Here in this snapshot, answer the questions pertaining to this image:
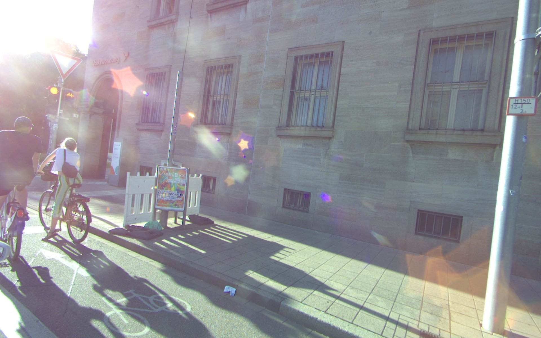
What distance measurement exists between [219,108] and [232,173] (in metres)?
2.16

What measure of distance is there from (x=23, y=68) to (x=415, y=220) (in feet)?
148

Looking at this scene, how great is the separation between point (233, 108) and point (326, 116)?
3.18 meters

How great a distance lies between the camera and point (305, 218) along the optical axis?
7374 mm

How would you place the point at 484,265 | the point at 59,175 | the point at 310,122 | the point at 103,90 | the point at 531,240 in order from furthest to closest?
the point at 103,90, the point at 310,122, the point at 484,265, the point at 531,240, the point at 59,175

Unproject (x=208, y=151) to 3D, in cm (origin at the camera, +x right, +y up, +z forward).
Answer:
(-210, 80, 932)

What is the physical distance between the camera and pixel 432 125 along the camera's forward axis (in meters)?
6.28

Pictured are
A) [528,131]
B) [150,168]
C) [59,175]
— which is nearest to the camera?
[528,131]

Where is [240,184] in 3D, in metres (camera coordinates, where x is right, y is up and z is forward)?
(-0.95, -0.22, 8.55)

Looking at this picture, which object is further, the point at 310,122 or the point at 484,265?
the point at 310,122

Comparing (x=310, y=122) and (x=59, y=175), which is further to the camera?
(x=310, y=122)

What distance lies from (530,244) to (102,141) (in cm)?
1662

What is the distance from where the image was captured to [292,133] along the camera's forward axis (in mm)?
7613

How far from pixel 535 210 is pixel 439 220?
1.52 m

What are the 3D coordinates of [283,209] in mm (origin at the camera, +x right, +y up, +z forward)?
(311, -877, 7742)

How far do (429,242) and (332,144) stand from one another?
3.05 meters

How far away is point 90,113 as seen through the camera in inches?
535

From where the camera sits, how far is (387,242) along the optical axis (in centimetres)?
633

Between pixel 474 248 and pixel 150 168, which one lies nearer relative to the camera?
pixel 474 248

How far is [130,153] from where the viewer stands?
11.7m

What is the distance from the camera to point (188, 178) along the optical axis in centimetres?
582

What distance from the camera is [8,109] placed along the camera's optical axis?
3200 centimetres

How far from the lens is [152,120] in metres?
11.4
